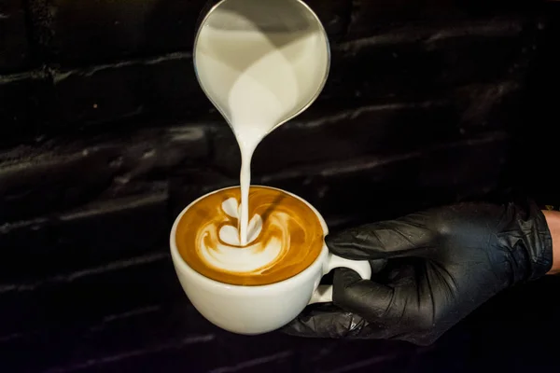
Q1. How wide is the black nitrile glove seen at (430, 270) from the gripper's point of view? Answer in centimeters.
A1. That'd be about 8.1 cm.

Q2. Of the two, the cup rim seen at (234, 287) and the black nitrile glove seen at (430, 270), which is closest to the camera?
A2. The cup rim sits closer.

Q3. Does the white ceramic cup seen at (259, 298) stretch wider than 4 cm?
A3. Yes

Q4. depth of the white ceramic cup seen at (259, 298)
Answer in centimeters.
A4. I'd say 56.5 cm.

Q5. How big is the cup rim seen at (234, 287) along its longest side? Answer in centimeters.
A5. Probably 9.5 cm.

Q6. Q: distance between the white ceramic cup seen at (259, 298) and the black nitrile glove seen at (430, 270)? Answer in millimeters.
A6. It comes to 147 mm.

